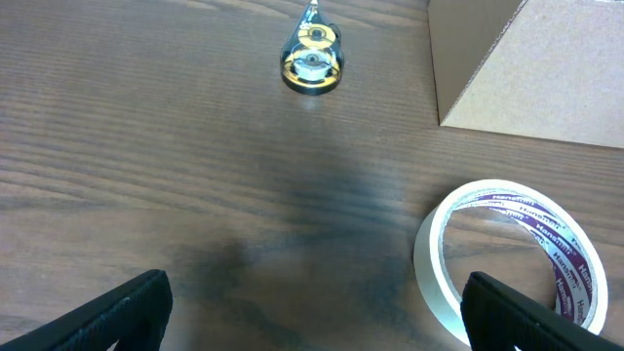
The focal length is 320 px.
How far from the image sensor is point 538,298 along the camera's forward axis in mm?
174

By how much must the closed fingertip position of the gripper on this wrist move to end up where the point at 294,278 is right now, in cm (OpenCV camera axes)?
(-1.0, 2.2, 7.6)

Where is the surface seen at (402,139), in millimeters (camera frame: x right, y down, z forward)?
(60, -25, 217)

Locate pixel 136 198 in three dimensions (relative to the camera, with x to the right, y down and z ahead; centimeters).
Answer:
(-10.5, 1.3, 18.6)

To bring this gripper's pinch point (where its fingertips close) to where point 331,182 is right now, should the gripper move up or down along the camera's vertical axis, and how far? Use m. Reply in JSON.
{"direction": "up", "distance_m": 0.029}

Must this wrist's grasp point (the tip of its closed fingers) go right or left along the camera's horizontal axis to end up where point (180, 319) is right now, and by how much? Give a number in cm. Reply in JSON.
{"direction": "left", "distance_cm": 6.7}

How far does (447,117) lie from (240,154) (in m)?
0.141

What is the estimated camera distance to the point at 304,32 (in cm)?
23.3

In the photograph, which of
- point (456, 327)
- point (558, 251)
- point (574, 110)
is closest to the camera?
point (456, 327)

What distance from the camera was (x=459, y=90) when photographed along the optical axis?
0.653 ft

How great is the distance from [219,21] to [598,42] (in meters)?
0.249

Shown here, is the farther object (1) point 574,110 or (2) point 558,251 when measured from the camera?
(1) point 574,110

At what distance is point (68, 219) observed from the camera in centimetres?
17.7

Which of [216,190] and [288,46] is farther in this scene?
[288,46]

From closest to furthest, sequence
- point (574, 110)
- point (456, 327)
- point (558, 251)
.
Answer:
point (456, 327) → point (558, 251) → point (574, 110)

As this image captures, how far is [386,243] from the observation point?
18.3 cm

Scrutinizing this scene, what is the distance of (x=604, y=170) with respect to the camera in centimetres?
21.7

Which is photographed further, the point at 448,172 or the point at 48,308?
the point at 448,172

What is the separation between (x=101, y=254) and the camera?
0.557 feet

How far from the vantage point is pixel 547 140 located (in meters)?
0.225

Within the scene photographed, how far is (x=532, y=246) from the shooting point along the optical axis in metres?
0.187

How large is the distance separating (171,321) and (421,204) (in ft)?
0.505

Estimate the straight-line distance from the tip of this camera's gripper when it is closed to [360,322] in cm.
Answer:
8.4

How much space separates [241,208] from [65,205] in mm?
101

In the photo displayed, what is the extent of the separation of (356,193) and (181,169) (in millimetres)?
109

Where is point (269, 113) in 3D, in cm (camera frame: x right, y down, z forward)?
(-3.1, -4.3, 22.0)

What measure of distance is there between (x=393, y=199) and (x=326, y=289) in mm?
68
